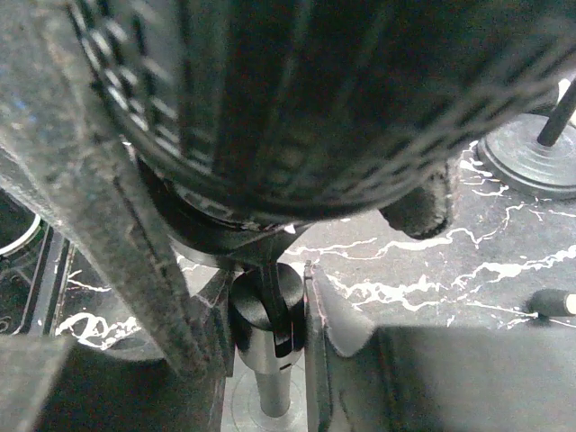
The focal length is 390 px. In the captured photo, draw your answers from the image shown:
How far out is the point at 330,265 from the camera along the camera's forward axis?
31.3cm

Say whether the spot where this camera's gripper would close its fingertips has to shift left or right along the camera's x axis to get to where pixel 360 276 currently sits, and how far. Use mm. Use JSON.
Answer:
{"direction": "right", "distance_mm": 63}

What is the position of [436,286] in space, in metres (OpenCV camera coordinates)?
(0.115, 0.055, 0.299)

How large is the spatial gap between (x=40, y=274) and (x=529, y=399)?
14.01 inches

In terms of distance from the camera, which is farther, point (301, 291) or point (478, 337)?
point (301, 291)

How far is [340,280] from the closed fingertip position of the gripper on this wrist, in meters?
0.165

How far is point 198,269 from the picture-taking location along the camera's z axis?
31.0 centimetres

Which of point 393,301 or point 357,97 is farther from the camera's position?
point 393,301

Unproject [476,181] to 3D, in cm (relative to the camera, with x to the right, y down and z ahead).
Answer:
(18.1, -3.3, 37.1)

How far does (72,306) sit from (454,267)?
29.8 centimetres

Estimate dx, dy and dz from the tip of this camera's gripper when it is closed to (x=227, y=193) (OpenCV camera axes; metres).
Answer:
(-0.003, -0.023, -0.088)

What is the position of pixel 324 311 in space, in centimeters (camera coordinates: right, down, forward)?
(0.8, 2.2, 9.0)

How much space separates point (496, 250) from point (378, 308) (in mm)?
117

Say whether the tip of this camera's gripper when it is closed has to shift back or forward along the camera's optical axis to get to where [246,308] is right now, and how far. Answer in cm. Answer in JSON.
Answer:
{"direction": "back", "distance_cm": 5.6}

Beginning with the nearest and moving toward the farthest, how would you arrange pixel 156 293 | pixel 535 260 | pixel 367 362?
pixel 367 362
pixel 156 293
pixel 535 260

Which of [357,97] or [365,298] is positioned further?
[365,298]

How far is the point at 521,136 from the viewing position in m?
0.383

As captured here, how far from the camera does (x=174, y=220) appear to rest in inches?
3.40

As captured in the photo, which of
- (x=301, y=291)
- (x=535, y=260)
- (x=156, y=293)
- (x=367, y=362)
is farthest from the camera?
(x=535, y=260)

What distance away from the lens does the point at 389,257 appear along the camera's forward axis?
31.7 centimetres

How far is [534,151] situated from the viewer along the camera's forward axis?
0.368 meters

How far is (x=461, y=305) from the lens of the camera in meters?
0.288

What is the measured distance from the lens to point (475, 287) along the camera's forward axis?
0.976 ft

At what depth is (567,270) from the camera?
0.306m

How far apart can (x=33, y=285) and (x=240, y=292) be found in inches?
10.76

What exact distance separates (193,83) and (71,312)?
0.990 ft
